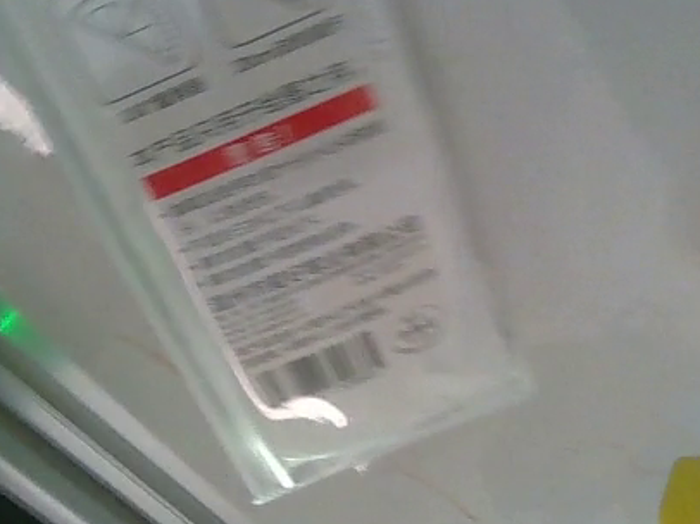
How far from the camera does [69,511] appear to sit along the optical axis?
200 mm

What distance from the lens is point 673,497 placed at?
95 millimetres

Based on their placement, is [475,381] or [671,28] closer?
[671,28]

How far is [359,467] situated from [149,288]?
0.084m

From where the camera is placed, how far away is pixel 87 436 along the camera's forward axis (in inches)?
7.47

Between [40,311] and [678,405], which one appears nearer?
[40,311]

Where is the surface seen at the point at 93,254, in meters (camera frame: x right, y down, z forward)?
(-0.064, -0.002, 0.165)

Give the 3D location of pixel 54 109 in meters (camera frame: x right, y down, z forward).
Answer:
(-0.066, -0.034, 0.146)

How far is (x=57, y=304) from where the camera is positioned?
17.0cm

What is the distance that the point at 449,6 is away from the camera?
0.151m

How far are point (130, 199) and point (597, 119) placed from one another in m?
0.114

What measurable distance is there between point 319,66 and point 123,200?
0.056 meters

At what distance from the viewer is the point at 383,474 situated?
8.17 inches

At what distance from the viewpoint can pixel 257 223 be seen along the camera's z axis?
0.159 meters

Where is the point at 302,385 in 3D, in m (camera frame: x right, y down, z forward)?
(-0.013, 0.033, 0.182)

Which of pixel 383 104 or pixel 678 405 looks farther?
pixel 678 405

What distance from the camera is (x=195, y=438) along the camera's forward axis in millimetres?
193

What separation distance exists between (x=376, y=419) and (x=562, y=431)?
5.9cm

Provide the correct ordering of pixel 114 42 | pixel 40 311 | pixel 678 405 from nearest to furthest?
pixel 114 42
pixel 40 311
pixel 678 405

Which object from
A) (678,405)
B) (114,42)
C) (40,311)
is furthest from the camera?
(678,405)

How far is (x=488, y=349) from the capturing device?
0.631 ft

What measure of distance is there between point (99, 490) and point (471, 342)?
0.118m
